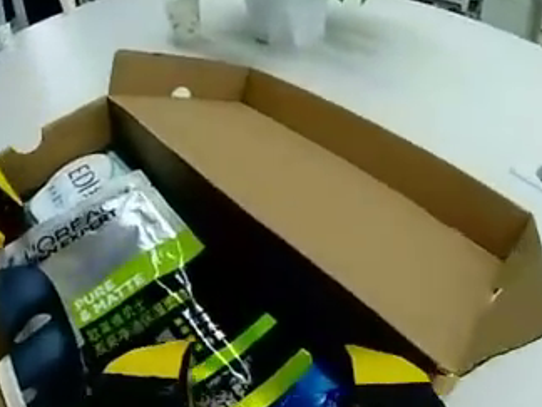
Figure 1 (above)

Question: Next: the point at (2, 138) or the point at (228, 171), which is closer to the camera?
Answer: point at (228, 171)

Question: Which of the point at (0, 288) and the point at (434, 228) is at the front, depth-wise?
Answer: point at (0, 288)

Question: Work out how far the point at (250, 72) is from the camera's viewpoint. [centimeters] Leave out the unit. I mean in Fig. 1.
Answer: 34.5

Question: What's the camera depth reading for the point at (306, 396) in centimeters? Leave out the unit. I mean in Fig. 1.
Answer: 13.2

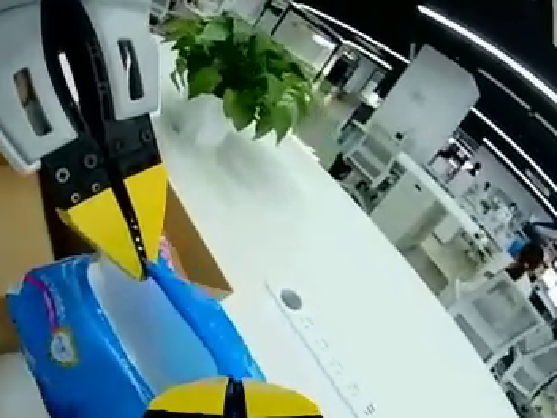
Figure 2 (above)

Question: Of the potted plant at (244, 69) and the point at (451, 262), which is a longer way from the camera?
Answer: point at (451, 262)

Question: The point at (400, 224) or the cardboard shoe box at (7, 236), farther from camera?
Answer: point at (400, 224)

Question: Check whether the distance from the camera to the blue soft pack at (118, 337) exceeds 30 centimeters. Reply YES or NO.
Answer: NO

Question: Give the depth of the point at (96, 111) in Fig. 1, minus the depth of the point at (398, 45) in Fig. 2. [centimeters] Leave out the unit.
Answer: -527.5

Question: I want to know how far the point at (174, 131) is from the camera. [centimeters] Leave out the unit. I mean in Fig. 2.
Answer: 72.8

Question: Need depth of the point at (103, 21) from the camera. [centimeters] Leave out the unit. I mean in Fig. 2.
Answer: 9.9

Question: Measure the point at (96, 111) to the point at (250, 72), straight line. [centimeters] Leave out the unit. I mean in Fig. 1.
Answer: 16.3

